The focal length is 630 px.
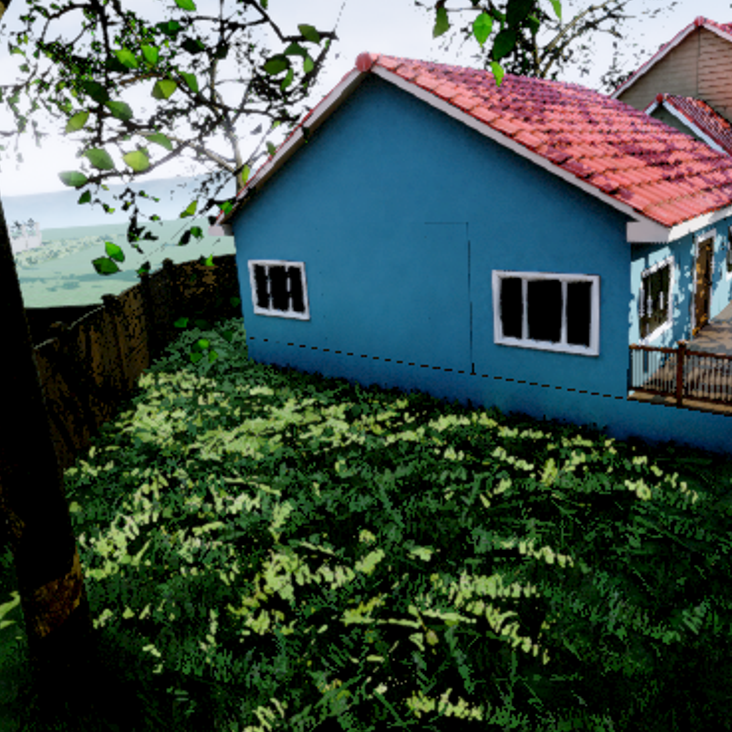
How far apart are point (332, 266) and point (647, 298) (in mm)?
6692

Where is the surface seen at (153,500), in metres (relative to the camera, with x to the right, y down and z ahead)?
(-3.17, 2.00, 9.66)

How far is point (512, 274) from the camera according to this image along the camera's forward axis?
37.8 feet

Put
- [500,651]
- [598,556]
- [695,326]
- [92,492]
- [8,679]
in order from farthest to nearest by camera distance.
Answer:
1. [695,326]
2. [92,492]
3. [598,556]
4. [8,679]
5. [500,651]

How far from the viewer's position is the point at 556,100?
14.7m

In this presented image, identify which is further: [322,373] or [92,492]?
[322,373]

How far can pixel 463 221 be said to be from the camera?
1190 cm

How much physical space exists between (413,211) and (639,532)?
723cm

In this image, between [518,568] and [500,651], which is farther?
[518,568]

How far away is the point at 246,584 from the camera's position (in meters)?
7.78

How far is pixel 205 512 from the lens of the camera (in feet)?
32.9

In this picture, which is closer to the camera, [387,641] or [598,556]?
[387,641]

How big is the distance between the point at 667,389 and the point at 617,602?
14.9 feet

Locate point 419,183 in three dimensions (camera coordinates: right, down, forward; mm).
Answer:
(1060, -3605, 12290)

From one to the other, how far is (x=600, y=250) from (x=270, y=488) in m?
6.75

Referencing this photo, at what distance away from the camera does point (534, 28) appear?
2696 mm

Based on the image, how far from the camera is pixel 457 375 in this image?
13.0 m

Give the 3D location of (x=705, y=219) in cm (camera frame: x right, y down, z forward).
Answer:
(602, -262, 1106)

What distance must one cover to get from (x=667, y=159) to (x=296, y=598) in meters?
11.9

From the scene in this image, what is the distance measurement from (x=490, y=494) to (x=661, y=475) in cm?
289

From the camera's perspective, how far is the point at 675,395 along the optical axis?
1037 centimetres

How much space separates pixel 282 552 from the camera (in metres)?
8.22

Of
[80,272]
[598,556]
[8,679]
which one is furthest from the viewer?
[80,272]
